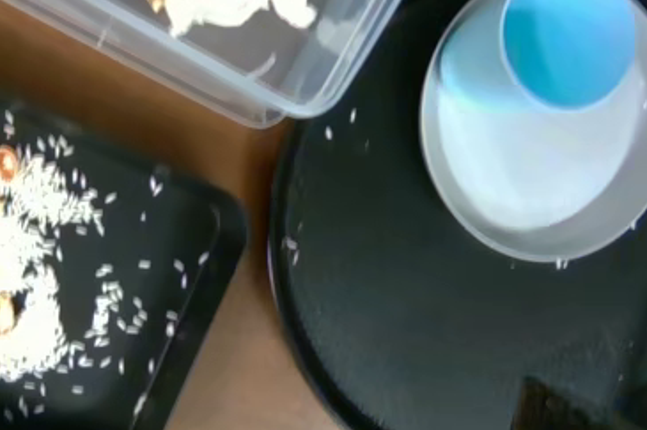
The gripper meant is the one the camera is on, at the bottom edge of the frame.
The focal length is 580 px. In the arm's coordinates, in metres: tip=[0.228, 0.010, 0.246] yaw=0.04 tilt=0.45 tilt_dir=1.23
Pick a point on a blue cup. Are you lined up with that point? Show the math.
Blue cup: at (539, 48)
Going straight down, the gripper lands at: (161, 246)
Gap right in the image ≈ 0.205 m
Gap up in the image ≈ 0.115 m
Image right, in the arm's axes = (cos(yaw), sin(yaw)) = (cos(0.04), sin(0.04)) = (0.999, 0.040)
Image up, in the arm's axes = (-sin(yaw), cos(yaw)) = (-0.040, 0.999)
Move = gap right × image right + gap up × image up = 0.205 × (0.999, 0.040) + 0.115 × (-0.040, 0.999) = (0.200, 0.123) m
New position = tip + move = (0.228, 0.010) + (0.200, 0.123) = (0.428, 0.133) m
Length of the move = √(0.200² + 0.123²) = 0.235 m
Lined up (within 0.02 m)? 0.235 ≥ 0.02, so no
